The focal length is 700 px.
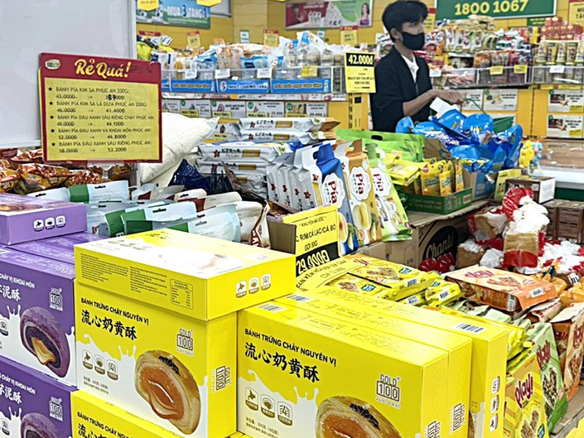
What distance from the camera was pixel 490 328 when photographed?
1.22 meters

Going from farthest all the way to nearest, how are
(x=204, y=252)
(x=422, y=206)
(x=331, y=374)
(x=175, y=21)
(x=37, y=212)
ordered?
(x=175, y=21)
(x=422, y=206)
(x=37, y=212)
(x=204, y=252)
(x=331, y=374)

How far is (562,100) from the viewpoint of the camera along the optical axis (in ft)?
17.2

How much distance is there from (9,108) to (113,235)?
2.03 ft

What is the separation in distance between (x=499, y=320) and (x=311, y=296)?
24.7 inches

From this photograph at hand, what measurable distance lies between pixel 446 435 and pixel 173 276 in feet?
1.70

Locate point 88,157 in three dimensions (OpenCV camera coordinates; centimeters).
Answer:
(-62, -19, 215)

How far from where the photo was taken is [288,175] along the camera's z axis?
7.63ft

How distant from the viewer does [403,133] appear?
3.84 m

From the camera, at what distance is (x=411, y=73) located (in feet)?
15.3

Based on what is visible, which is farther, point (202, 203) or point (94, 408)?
point (202, 203)

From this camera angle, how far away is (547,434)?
1762 mm

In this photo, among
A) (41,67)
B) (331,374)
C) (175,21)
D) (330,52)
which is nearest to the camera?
(331,374)

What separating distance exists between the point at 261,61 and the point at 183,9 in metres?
11.7

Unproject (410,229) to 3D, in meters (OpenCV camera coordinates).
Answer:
(0.49, 0.04, 2.89)

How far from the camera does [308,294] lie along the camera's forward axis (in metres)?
1.41

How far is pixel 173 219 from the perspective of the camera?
70.0 inches

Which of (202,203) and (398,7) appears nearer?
(202,203)

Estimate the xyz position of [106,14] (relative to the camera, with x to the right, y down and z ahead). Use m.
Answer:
(-0.60, -0.66, 2.27)

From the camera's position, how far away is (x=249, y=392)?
127 centimetres

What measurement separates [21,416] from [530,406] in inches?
46.0

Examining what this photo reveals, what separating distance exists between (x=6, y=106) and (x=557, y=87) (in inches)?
168

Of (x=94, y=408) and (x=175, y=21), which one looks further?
(x=175, y=21)
